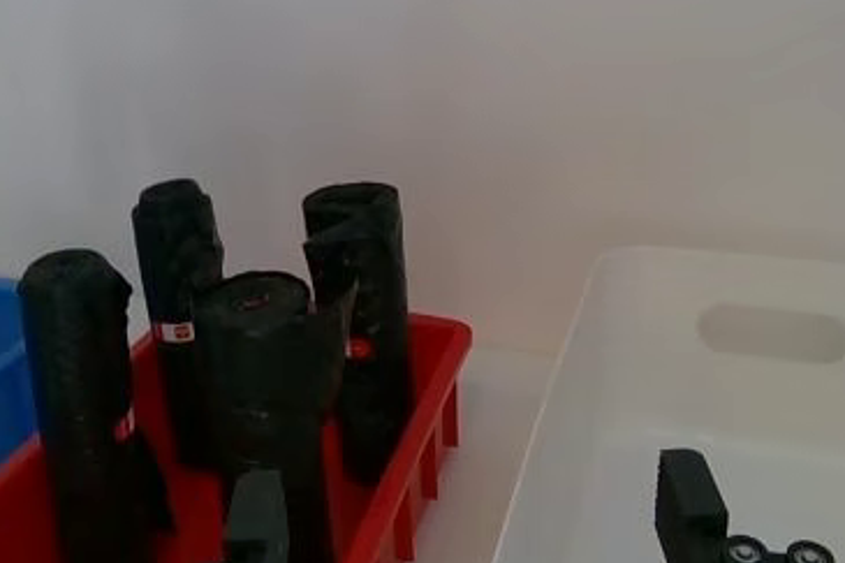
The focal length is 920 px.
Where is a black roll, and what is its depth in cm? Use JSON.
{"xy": [353, 221], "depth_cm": 42.5}
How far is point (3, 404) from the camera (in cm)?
48.1
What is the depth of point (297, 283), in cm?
35.9
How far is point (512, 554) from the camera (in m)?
0.306
